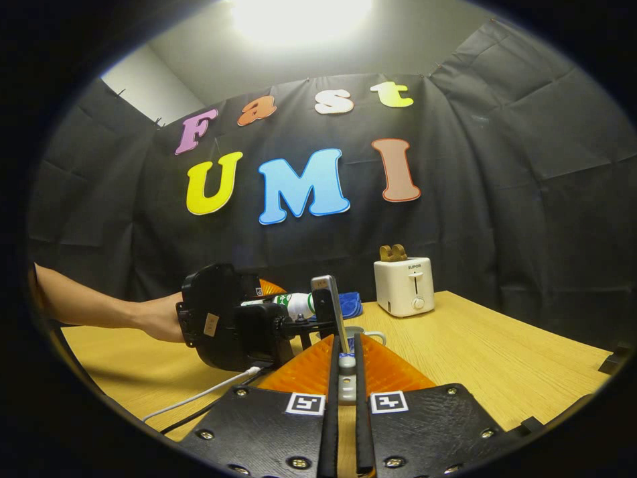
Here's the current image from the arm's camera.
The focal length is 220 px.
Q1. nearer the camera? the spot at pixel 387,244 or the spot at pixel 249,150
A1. spot at pixel 387,244

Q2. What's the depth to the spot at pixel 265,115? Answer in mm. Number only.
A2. 958

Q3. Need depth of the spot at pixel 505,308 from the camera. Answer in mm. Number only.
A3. 452

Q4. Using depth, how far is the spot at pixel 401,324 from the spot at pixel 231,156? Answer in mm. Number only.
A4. 997

